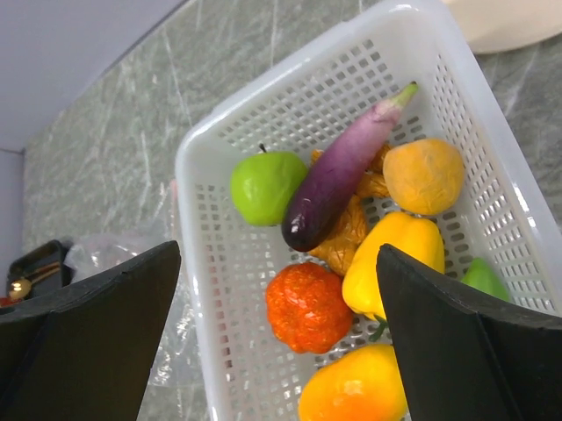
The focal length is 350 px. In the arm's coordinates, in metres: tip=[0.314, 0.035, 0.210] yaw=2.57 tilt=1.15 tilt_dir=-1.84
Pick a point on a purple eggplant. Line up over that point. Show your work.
Purple eggplant: pixel (319, 202)
Going straight down, the gripper lands at: (408, 261)
Offset right in the image ~ -0.048 m
Offset up in the image ~ 0.047 m
Image right, in the arm's axes = (cos(yaw), sin(yaw)) = (cos(2.57), sin(2.57)) = (-0.841, 0.541)
Image up, in the arm's axes = (-sin(yaw), cos(yaw)) = (-0.541, -0.841)
Move = offset right * image right + offset up * image up = -0.048 * (-0.841, 0.541) + 0.047 * (-0.541, -0.841) = (0.015, -0.065) m
Target = tip + move = (0.314, 0.035) + (0.015, -0.065) = (0.329, -0.030) m
Length of the move = sqrt(0.015**2 + (-0.065)**2) = 0.067 m
Lined up to begin with (within 0.02 m)? 0.067 >= 0.02, so no
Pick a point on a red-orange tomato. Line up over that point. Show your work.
Red-orange tomato: pixel (309, 315)
Going straight down, the gripper lands at: (408, 261)
Offset right in the image ~ -0.064 m
Offset up in the image ~ -0.045 m
Image right, in the arm's axes = (cos(yaw), sin(yaw)) = (cos(2.57), sin(2.57)) = (-0.841, 0.541)
Image up, in the arm's axes = (-sin(yaw), cos(yaw)) = (-0.541, -0.841)
Move = offset right * image right + offset up * image up = -0.064 * (-0.841, 0.541) + (-0.045) * (-0.541, -0.841) = (0.078, 0.003) m
Target = tip + move = (0.314, 0.035) + (0.078, 0.003) = (0.392, 0.038) m
Length of the move = sqrt(0.078**2 + 0.003**2) = 0.078 m
Lined up to begin with (within 0.02 m)? 0.078 >= 0.02, so no
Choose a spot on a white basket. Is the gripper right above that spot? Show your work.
White basket: pixel (295, 109)
Going straight down, the gripper lands at: (408, 261)
Offset right in the image ~ -0.073 m
Offset up in the image ~ 0.138 m
Image right, in the arm's axes = (cos(yaw), sin(yaw)) = (cos(2.57), sin(2.57)) = (-0.841, 0.541)
Image up, in the arm's axes = (-sin(yaw), cos(yaw)) = (-0.541, -0.841)
Move = offset right * image right + offset up * image up = -0.073 * (-0.841, 0.541) + 0.138 * (-0.541, -0.841) = (-0.013, -0.156) m
Target = tip + move = (0.314, 0.035) + (-0.013, -0.156) = (0.301, -0.121) m
Length of the move = sqrt((-0.013)**2 + (-0.156)**2) = 0.157 m
Lined up (within 0.02 m)? 0.157 >= 0.02, so no
